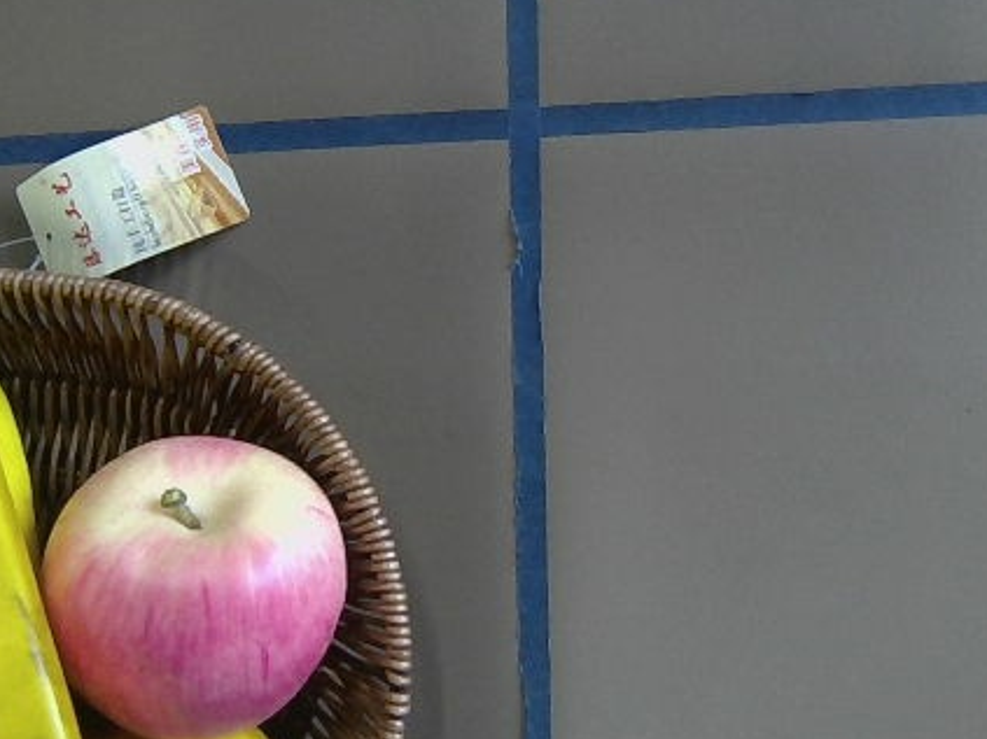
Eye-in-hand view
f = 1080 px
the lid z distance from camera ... lid not found
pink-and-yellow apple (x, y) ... (194, 586)
